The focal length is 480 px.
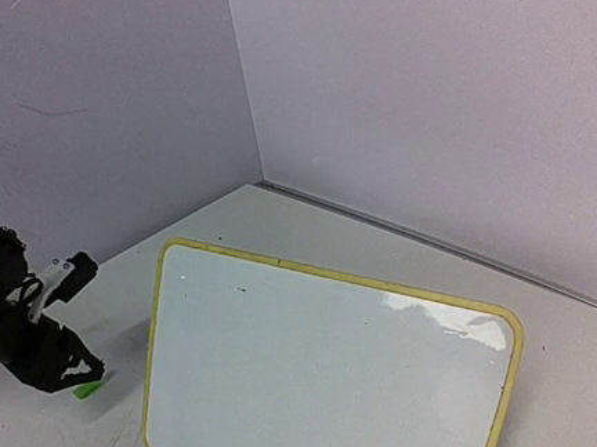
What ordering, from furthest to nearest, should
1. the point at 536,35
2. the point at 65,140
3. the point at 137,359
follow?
1. the point at 65,140
2. the point at 137,359
3. the point at 536,35

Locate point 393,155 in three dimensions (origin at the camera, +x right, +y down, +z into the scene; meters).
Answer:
(0.146, -0.105, 0.717)

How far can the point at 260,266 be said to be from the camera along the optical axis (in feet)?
1.145

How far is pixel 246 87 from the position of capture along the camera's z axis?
90.0 cm

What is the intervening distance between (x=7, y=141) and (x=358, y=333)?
0.595 m

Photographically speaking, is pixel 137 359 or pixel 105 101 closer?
pixel 137 359

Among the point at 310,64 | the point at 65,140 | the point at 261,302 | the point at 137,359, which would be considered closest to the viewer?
the point at 261,302

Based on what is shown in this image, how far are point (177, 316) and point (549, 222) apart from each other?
47.2 cm

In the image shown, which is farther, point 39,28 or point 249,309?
point 39,28

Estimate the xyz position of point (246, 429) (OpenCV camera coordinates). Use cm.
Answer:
(-3.8, 16.2, 34.7)

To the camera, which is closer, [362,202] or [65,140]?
[65,140]

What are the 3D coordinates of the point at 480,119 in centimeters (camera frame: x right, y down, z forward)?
(23.7, -13.6, 58.1)

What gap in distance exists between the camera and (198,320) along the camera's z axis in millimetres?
377

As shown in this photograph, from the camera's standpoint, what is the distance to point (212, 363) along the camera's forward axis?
0.367 meters

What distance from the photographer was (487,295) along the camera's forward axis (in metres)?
0.570

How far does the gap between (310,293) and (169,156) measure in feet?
1.890

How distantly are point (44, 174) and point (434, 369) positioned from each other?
64.0cm

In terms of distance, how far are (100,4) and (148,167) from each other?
0.295 meters

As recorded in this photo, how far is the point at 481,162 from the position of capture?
23.90 inches

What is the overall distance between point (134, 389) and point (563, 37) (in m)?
0.630

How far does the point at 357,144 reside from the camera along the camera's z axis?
76.1 cm

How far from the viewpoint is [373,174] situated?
765 mm

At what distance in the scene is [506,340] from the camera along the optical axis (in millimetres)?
260
